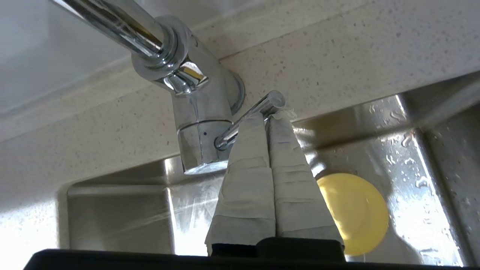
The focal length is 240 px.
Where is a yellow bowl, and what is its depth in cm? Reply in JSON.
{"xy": [354, 199], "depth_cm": 37.1}
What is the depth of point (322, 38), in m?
0.238
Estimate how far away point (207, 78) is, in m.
0.190
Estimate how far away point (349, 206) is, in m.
0.375
